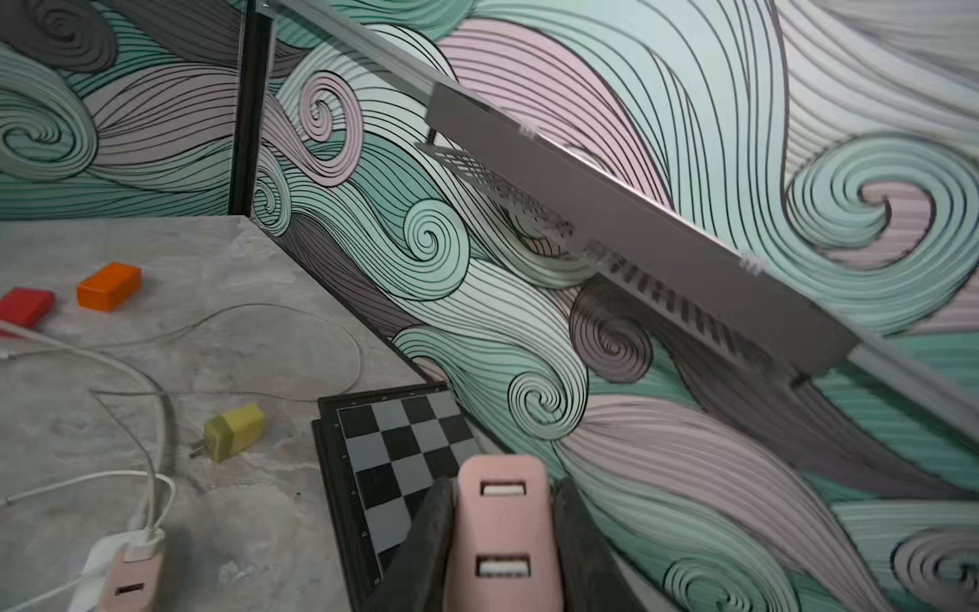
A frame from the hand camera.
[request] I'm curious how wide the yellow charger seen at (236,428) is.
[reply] A gripper closing on the yellow charger seen at (236,428) needs an opening of about 0.043 m.
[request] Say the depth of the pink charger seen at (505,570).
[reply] The pink charger seen at (505,570) is at a depth of 0.079 m.
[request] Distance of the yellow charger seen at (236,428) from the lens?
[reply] From the lens, the yellow charger seen at (236,428) is about 0.359 m away.
